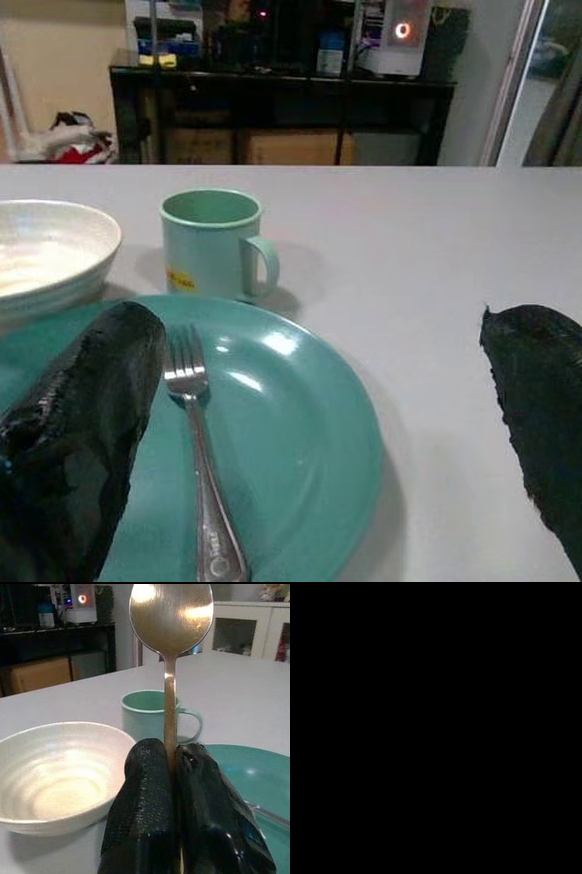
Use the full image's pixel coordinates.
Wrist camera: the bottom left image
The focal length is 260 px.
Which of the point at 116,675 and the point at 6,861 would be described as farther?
the point at 116,675

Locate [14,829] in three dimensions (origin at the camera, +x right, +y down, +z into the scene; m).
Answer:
(-0.089, 0.069, 0.180)

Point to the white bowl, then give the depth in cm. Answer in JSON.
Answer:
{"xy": [45, 775], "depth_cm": 27.2}

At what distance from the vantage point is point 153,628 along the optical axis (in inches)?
4.75

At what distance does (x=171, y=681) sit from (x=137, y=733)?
191 millimetres

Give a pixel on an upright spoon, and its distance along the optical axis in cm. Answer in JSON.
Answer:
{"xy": [170, 615], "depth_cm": 12.0}

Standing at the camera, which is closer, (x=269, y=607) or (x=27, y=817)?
(x=27, y=817)

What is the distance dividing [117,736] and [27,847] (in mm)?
128

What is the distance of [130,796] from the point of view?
0.214 ft

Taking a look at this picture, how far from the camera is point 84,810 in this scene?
178 mm

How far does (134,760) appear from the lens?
0.266 ft

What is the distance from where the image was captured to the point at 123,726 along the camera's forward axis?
1.105 feet

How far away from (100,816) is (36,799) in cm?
9.0

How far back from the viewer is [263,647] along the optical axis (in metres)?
1.13

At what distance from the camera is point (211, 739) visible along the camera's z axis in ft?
1.26

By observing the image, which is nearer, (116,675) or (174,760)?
(174,760)

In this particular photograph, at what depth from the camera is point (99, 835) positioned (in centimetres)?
23.0

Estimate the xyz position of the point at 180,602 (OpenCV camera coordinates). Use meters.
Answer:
(0.016, -0.058, 0.120)

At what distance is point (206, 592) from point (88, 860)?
20.5 cm
